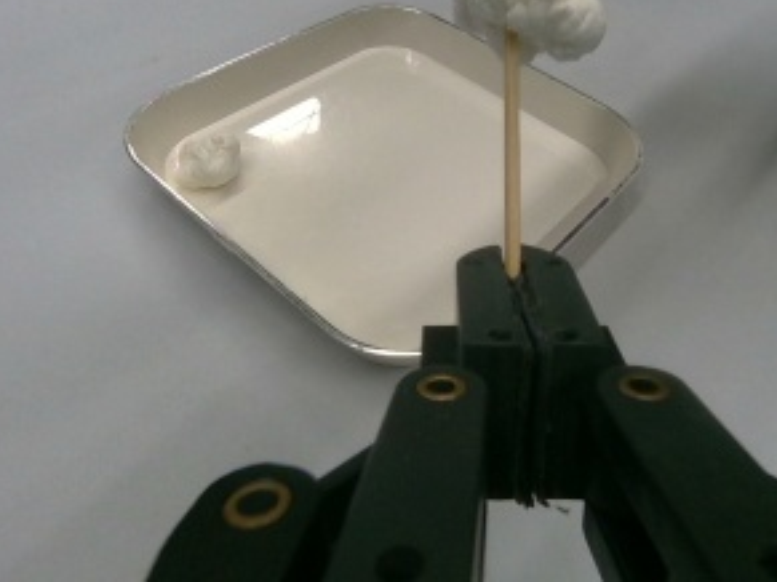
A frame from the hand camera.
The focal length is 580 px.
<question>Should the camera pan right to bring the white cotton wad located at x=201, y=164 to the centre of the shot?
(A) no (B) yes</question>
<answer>(A) no</answer>
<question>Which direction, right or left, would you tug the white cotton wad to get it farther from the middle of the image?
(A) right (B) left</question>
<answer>(B) left</answer>
